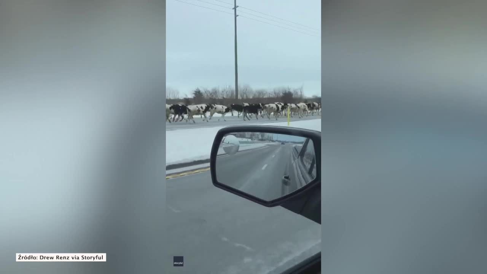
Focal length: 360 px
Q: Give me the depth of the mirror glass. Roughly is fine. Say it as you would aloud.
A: Seventy-two centimetres
